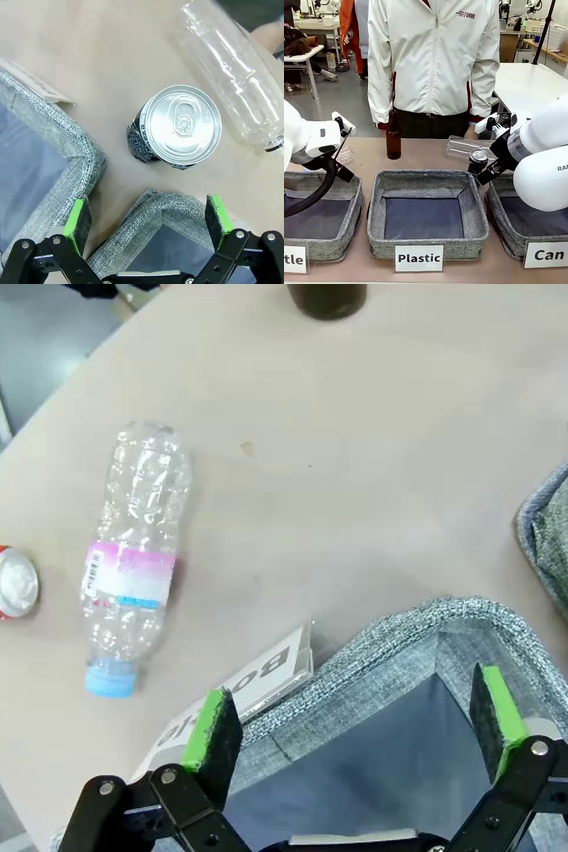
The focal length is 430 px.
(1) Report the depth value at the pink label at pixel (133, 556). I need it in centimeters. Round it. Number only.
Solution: 23
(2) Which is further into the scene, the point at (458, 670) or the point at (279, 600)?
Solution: point at (279, 600)
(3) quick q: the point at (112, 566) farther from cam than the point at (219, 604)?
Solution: no
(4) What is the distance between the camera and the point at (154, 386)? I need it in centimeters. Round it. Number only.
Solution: 30
